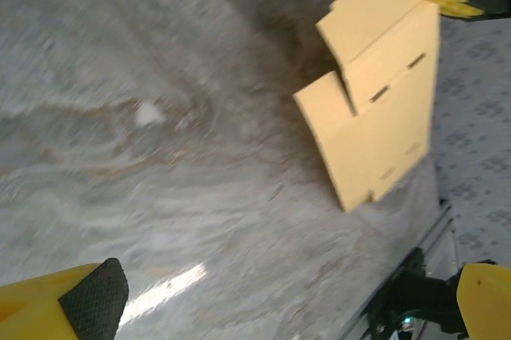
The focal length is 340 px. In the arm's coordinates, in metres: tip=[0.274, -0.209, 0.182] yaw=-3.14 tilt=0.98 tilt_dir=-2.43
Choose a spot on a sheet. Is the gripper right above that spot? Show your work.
Sheet: pixel (375, 111)
Where the gripper would land: (77, 236)
Gap right in the image ≈ 0.199 m
Gap up in the image ≈ 0.099 m
Image right, in the arm's axes = (cos(yaw), sin(yaw)) = (cos(-3.14), sin(-3.14)) = (-1.000, -0.002)
Image up, in the arm's axes = (-sin(yaw), cos(yaw)) = (0.002, -1.000)
Move = gap right × image right + gap up × image up = 0.199 × (-1.000, -0.002) + 0.099 × (0.002, -1.000) = (-0.199, -0.099) m
New position = tip + move = (0.274, -0.209) + (-0.199, -0.099) = (0.075, -0.308) m
Length of the move = √((-0.199)² + (-0.099)²) = 0.222 m
Lined up (within 0.02 m)? 0.222 ≥ 0.02, so no
